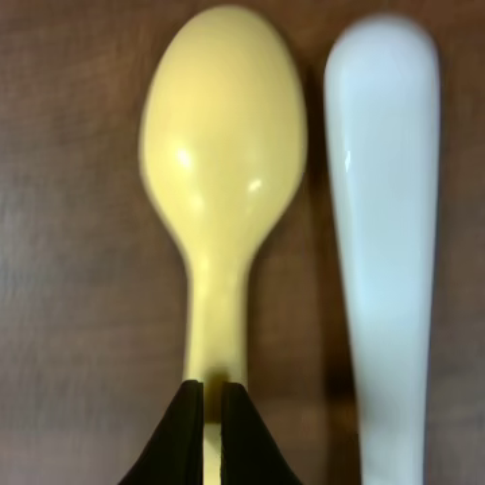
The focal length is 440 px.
In this photo, with respect to the pale yellow spoon at pixel (222, 128), does the white spoon at pixel (381, 66) appear left or right?

right

Which vertical direction in image space increases the gripper's clearance from the pale yellow spoon at pixel (222, 128)?

down

Is the gripper's fingertip position past the white spoon at pixel (381, 66) after moving 0.8 cm forward? (Y/N)

N

